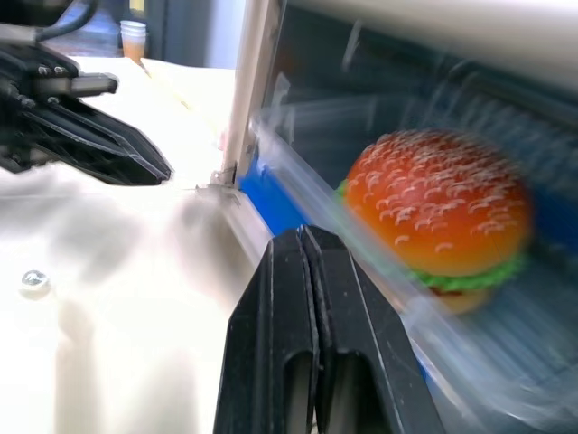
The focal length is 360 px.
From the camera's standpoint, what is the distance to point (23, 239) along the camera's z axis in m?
0.241

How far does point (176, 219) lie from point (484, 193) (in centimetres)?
23.3

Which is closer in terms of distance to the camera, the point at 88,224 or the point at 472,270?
the point at 472,270

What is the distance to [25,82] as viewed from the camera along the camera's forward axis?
0.568ft

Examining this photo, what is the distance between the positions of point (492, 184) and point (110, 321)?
0.713 ft

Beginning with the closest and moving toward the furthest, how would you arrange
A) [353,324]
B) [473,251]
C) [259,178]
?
1. [353,324]
2. [473,251]
3. [259,178]

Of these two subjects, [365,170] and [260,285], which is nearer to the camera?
[260,285]

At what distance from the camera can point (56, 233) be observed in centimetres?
25.7

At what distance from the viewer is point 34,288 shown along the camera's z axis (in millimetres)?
210

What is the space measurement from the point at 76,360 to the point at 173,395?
54 millimetres

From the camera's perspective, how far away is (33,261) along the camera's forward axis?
0.227 m

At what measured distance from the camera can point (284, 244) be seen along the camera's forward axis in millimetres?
79

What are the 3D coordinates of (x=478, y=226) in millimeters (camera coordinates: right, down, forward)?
(90, 5, 163)

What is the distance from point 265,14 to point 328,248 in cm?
18.5

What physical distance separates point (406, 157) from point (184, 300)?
0.530 ft

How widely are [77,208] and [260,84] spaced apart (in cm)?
18.3

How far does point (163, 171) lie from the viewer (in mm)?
215

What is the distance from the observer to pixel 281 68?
23.3cm

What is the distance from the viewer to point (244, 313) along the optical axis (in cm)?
6.4

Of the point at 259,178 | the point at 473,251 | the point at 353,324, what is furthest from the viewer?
the point at 259,178

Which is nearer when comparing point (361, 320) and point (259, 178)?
point (361, 320)

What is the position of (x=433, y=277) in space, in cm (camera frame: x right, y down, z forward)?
(7.1, 2.9, 17.0)

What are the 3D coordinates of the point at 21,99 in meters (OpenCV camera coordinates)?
(-0.128, -0.058, 0.173)
